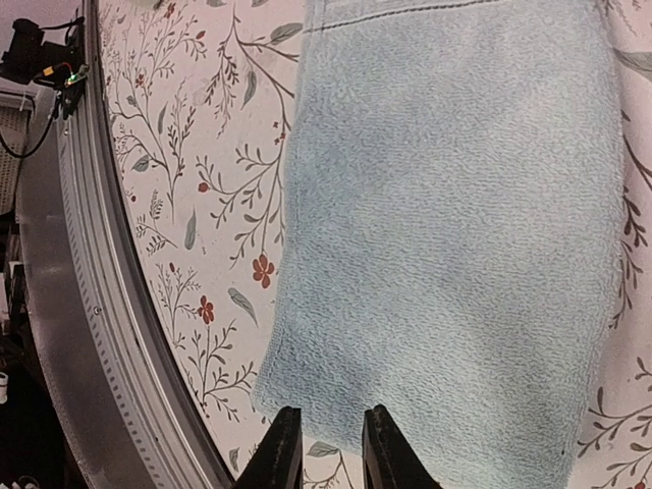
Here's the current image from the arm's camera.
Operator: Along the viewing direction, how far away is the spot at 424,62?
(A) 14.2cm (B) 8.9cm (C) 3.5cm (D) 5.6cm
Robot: A
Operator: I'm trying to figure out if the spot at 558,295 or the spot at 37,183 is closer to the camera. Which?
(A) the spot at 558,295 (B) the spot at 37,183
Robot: A
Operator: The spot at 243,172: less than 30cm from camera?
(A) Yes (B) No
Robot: A
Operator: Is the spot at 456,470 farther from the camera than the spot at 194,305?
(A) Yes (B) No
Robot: B
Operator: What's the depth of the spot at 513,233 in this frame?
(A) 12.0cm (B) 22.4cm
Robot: A
